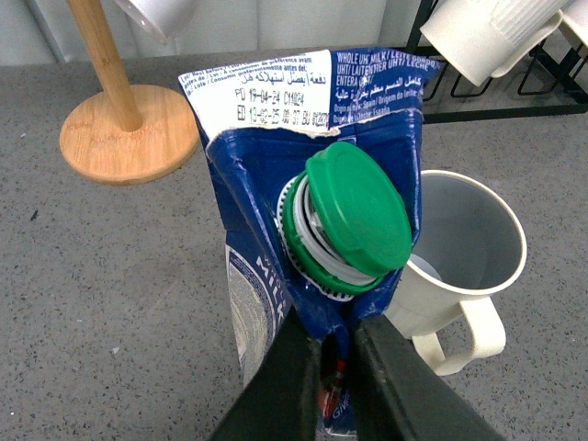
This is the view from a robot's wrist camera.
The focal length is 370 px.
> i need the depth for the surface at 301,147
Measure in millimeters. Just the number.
86
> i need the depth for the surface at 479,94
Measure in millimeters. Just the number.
425
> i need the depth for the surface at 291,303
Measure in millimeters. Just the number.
81
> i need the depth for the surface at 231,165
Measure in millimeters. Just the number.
77
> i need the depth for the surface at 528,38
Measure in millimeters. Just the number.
328
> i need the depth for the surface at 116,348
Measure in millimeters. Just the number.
243
